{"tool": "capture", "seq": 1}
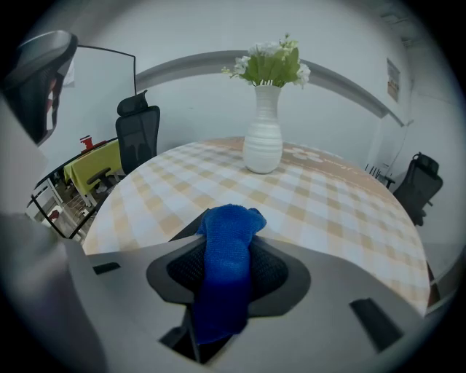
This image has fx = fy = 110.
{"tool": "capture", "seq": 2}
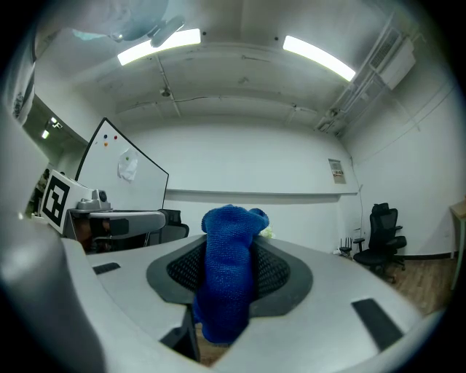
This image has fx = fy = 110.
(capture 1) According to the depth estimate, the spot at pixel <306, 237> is 12.9 centimetres from the camera.
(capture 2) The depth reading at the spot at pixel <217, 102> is 177.9 centimetres.
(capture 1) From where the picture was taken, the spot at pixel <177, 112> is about 102.8 centimetres away.
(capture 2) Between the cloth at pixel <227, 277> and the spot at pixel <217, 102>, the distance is 234.4 centimetres.
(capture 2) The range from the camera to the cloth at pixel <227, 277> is 7.4 centimetres.
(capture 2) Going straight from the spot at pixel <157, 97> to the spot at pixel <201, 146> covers 143.8 centimetres.
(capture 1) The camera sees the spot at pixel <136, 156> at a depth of 73.2 centimetres.
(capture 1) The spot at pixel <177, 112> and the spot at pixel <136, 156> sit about 67.6 centimetres from each other.
